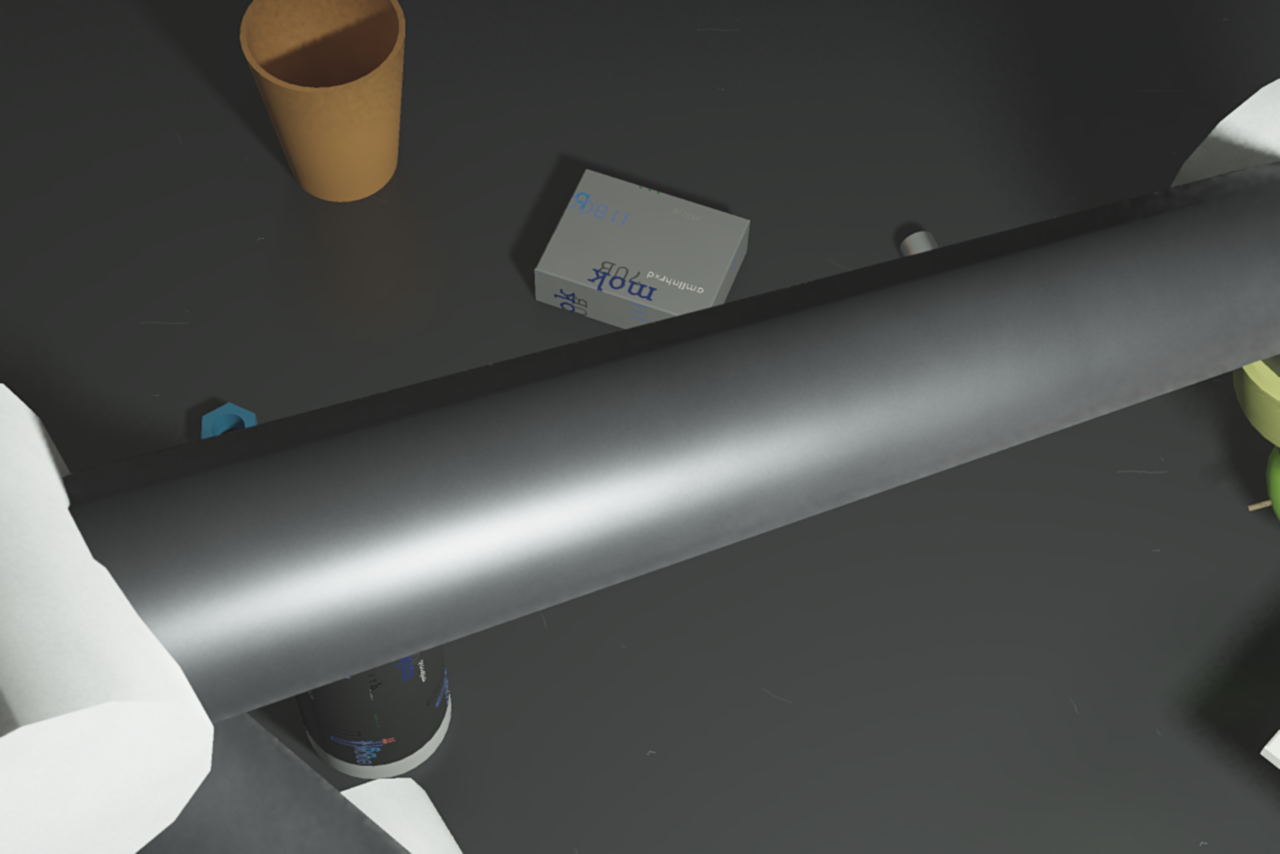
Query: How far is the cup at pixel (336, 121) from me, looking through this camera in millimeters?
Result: 1031
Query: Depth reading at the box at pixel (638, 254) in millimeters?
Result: 1050
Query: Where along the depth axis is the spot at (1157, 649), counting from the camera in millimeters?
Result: 970
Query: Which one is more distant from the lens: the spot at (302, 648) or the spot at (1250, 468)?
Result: spot at (1250, 468)
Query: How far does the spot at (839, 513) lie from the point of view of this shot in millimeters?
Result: 1006
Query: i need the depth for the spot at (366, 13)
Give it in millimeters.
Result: 1062
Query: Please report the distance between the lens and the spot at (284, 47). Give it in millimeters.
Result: 1070
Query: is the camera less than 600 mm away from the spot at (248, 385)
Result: nope
